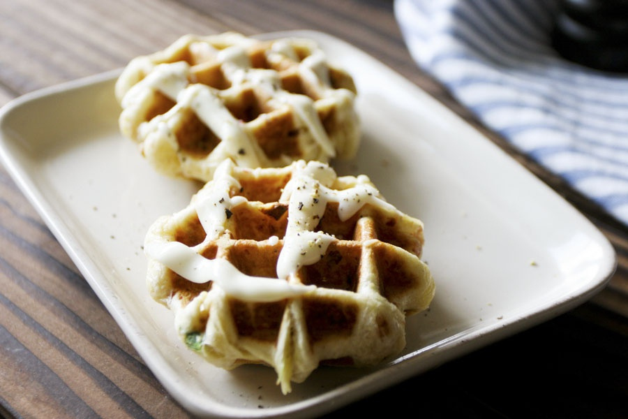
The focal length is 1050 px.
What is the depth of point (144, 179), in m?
0.46
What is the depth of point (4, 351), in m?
0.38
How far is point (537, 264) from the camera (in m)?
0.43
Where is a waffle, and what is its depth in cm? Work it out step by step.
Location: (289, 269)
Endpoints: (148, 258), (433, 283)
Apparent size = √((433 − 148)² + (283 − 258)²) = 286 px
Physical size ≈ 10.0 cm
Distance from the camera = focal length × physical size ÷ apparent size = 1050 × 10.0 ÷ 286 = 36.7 cm
